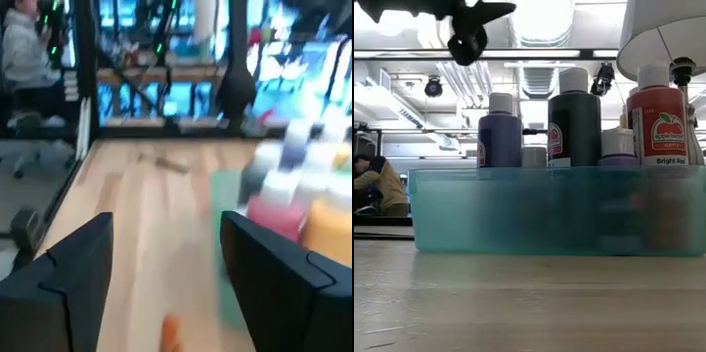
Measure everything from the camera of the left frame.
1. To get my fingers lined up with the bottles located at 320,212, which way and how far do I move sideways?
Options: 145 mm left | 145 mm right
145 mm right
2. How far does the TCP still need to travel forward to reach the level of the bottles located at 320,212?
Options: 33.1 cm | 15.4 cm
15.4 cm
